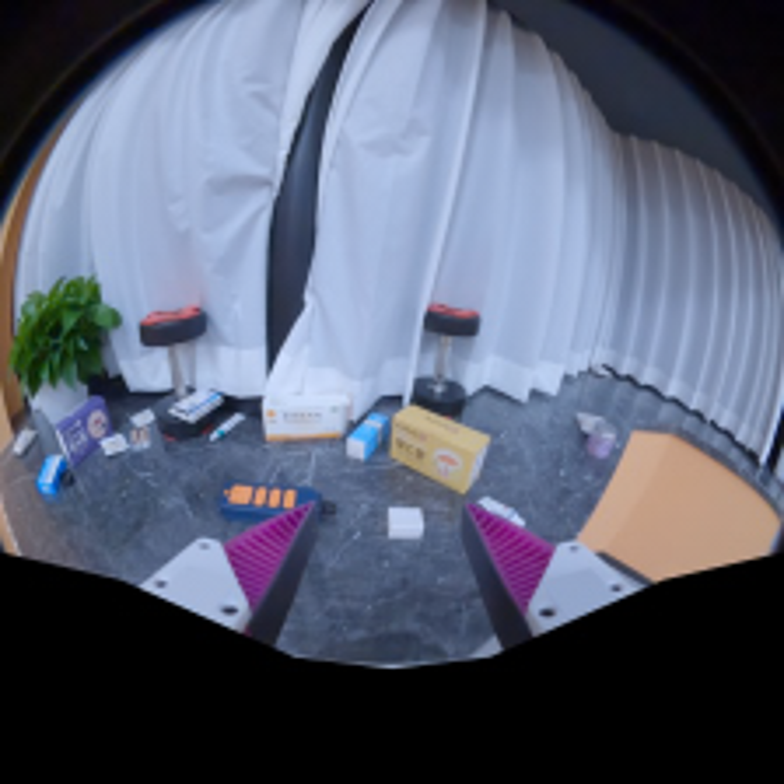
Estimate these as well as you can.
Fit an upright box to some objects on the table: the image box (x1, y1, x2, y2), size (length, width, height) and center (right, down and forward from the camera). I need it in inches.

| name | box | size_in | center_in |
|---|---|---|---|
| blue orange power strip | [220, 483, 332, 522] | [6.8, 2.0, 1.4] | [-7.2, 7.2, 16.9] |
| small white box | [388, 508, 424, 539] | [1.9, 1.5, 0.9] | [0.8, 8.1, 17.4] |

